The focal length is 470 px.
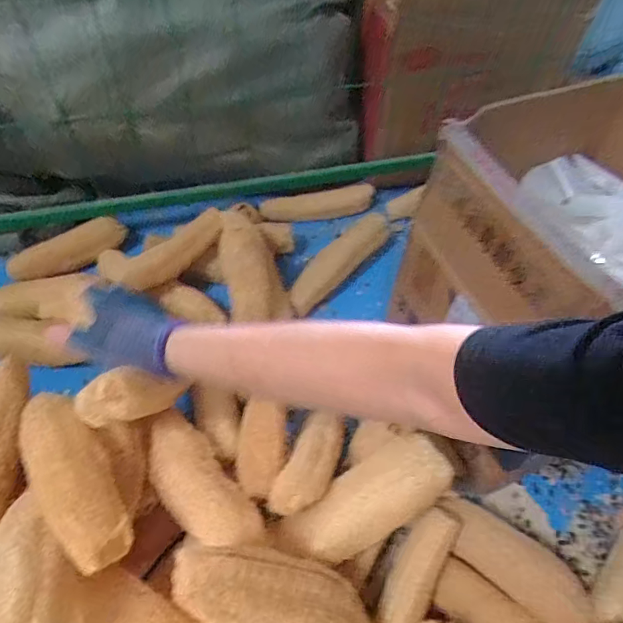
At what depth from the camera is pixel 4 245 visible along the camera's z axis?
2.967ft

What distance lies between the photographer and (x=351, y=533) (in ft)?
1.641

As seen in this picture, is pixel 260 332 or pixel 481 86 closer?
pixel 260 332

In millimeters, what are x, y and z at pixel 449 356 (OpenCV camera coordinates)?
(94, 30, 320)

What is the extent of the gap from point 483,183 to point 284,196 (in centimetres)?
58.5

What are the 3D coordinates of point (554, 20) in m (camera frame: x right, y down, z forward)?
(0.441, -0.529, 0.859)

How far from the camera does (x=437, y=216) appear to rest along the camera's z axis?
1.818 feet

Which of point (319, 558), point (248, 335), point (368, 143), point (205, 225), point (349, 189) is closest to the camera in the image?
point (248, 335)

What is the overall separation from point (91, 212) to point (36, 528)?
2.070 feet

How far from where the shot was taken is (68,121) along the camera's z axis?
0.774 m

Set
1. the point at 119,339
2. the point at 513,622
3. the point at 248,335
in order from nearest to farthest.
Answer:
the point at 248,335, the point at 119,339, the point at 513,622

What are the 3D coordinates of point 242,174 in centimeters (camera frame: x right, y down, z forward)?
(-13.5, -27.0, 93.1)

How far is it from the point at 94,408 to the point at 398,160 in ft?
2.489

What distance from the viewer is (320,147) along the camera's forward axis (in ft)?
3.322

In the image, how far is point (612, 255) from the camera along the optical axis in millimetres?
562

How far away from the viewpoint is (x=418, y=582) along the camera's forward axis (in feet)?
1.795

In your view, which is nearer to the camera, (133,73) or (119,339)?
(119,339)

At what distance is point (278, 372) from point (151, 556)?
0.365 meters

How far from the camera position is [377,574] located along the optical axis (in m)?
0.618

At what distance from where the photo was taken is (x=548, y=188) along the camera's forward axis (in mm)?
588

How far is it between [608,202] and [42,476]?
2.273ft

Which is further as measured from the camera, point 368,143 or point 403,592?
point 368,143

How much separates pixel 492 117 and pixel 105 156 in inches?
25.60
